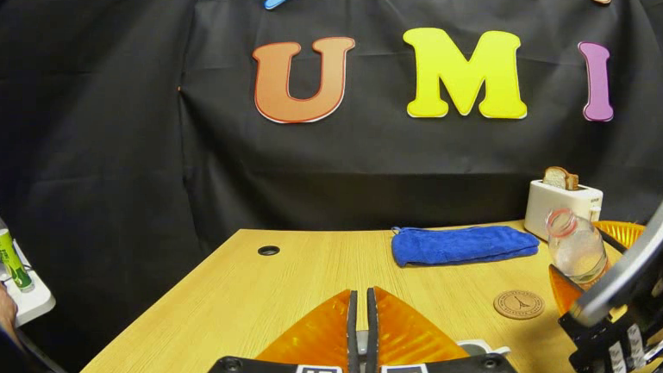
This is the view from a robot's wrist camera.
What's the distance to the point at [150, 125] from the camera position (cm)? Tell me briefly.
Roughly 67 centimeters from the viewpoint.
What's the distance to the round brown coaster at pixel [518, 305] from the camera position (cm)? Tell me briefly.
Roughly 33 centimeters from the viewpoint.
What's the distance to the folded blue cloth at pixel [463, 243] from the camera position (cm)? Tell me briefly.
Roughly 55 centimeters from the viewpoint.
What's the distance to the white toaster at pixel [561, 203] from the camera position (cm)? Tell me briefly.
Roughly 47 centimeters from the viewpoint.
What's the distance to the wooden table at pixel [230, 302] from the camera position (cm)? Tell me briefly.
Roughly 41 centimeters from the viewpoint.
